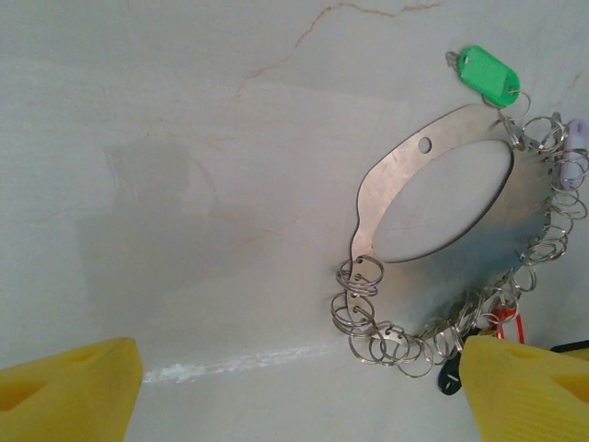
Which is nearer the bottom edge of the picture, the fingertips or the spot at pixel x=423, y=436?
the spot at pixel x=423, y=436

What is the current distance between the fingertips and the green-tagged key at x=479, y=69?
roughly 19.5 cm

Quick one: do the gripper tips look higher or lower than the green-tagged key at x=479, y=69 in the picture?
lower

